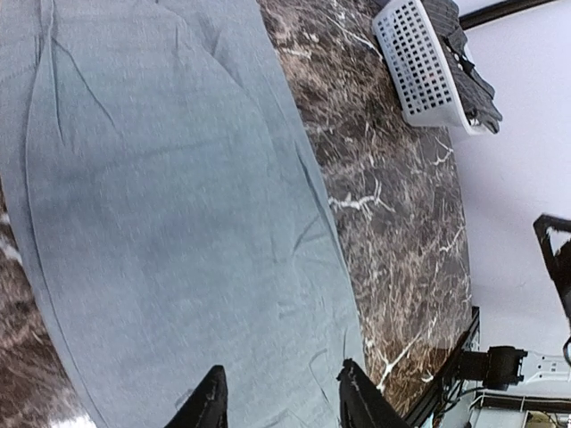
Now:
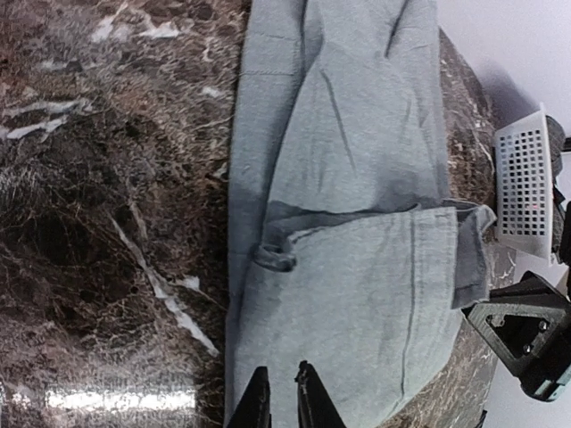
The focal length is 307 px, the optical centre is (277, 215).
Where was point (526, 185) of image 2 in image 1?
[417, 58]
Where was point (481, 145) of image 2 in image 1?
[353, 35]
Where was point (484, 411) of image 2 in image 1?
[475, 307]
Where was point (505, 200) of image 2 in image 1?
[401, 81]
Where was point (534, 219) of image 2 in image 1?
[436, 89]
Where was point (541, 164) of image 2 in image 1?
[424, 32]
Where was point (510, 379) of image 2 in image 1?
[491, 267]
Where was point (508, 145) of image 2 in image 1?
[387, 28]
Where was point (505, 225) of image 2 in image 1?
[410, 105]
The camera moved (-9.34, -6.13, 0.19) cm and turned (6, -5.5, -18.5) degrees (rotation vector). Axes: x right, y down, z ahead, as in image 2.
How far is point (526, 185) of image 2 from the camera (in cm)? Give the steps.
Match in image 1: (417, 58)
Lens distortion: too large to triangulate
Estimated depth ≈ 36.8 cm
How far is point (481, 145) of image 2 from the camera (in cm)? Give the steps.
Match in image 1: (353, 35)
Lens distortion: too large to triangulate
Estimated depth ≈ 38.6 cm
